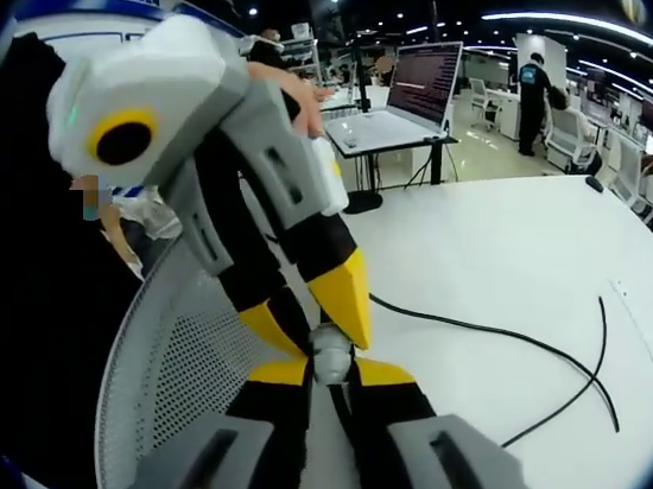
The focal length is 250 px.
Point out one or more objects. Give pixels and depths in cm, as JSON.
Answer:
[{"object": "open laptop", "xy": [417, 81], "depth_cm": 58.4}]

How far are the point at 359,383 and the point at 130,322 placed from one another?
145 millimetres

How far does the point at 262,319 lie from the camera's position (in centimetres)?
11.7

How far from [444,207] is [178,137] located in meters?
0.573

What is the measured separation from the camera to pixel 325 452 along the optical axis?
0.215m

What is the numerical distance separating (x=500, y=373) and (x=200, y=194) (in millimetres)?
373

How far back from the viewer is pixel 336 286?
10.2 cm

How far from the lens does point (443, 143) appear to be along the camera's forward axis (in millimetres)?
531

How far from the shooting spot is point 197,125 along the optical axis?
82mm

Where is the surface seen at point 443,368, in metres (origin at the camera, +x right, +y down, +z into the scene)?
(0.150, 0.160, 0.271)

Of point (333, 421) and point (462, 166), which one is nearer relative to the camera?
point (333, 421)

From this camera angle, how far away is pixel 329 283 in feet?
0.335

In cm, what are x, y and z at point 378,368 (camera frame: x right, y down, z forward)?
(2.1, 5.1, 9.2)

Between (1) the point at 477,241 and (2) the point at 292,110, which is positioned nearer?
(2) the point at 292,110

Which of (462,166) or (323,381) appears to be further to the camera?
(462,166)

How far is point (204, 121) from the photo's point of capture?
0.273ft

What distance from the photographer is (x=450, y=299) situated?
35.0cm

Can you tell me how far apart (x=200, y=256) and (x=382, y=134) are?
0.564 meters
